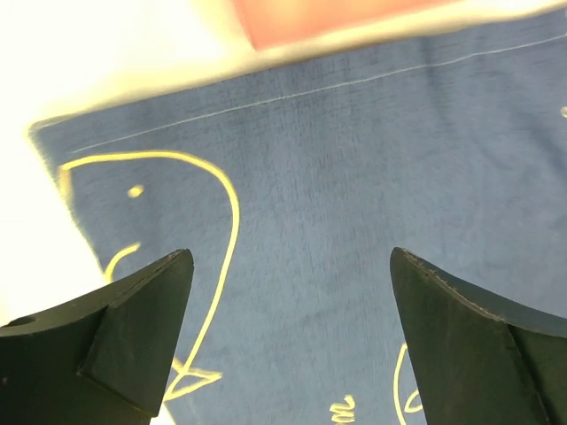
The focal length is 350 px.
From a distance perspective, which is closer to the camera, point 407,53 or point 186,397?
point 407,53

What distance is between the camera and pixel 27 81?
0.195 m

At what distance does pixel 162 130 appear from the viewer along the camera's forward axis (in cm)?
21.7

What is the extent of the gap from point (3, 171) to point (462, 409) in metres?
0.258

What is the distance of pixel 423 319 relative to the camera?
11.2cm

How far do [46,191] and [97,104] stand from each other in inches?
2.54

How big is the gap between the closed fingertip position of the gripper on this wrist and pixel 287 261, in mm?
121

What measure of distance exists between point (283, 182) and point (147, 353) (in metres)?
0.162

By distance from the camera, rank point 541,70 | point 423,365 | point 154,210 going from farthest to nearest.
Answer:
point 541,70
point 154,210
point 423,365

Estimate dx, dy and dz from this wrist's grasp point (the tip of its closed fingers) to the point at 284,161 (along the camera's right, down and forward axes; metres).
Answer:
(-0.003, -0.055, 0.092)

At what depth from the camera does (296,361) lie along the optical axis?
0.302 m

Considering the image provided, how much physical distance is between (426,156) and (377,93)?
0.212ft

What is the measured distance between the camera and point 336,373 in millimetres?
318

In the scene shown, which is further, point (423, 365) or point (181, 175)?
point (181, 175)

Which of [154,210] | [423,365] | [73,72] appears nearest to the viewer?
[423,365]

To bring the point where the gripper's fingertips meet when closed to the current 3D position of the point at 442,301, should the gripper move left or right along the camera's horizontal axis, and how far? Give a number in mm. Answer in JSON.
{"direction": "right", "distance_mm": 43}

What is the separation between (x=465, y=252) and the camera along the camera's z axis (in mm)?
306

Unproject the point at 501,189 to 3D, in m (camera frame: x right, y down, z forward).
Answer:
(0.182, -0.021, 0.292)

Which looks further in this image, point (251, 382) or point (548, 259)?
point (548, 259)

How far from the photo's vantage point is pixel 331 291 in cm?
28.7

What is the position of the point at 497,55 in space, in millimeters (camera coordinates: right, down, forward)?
(151, -114, 246)

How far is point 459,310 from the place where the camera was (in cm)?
8.7

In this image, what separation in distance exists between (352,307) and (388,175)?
0.383 feet

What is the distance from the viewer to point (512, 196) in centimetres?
29.7

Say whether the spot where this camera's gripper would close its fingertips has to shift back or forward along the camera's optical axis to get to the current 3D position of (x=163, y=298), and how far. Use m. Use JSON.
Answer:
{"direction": "back", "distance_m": 0.032}

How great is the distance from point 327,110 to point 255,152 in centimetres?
5.7

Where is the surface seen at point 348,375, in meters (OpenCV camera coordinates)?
(0.057, 0.153, 0.323)
